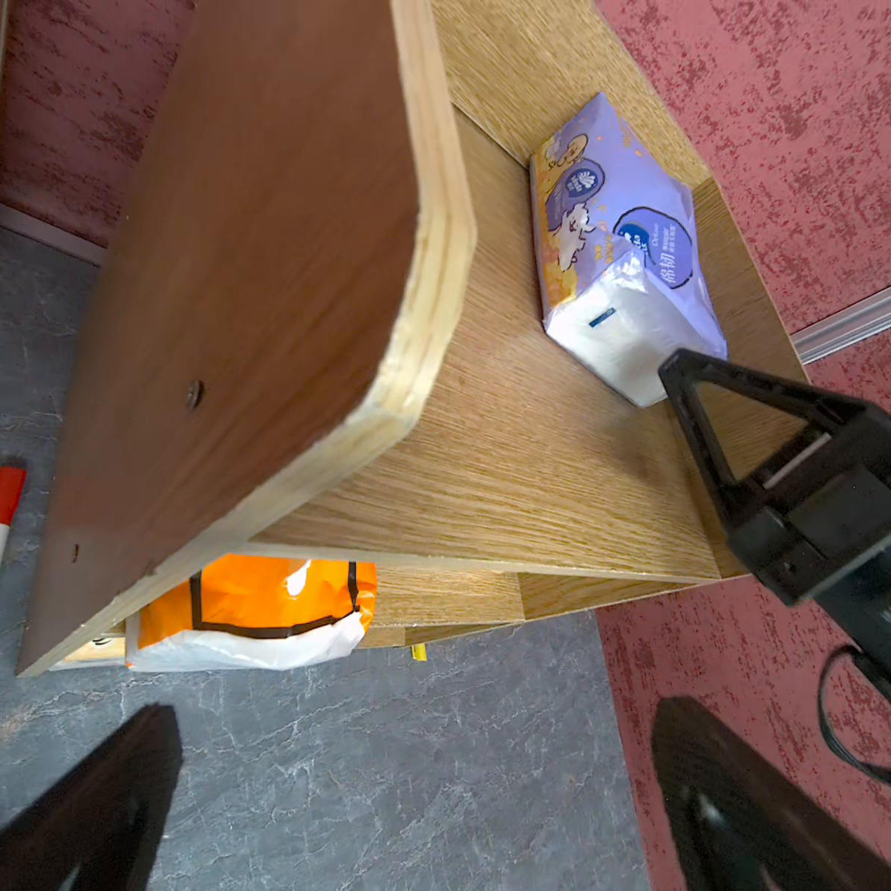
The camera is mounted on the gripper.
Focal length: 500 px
How far ahead of the fingertips is the lilac tissue pack, measured along the gripper's pointing direction, in cm? Answer in JSON.
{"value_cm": 21.5}
Determine whether the lilac tissue pack is positioned to the right of the gripper in the frame. Answer in JSON.
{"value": true}
up or down in the picture so the gripper points at the lilac tissue pack
Answer in JSON.
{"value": "up"}
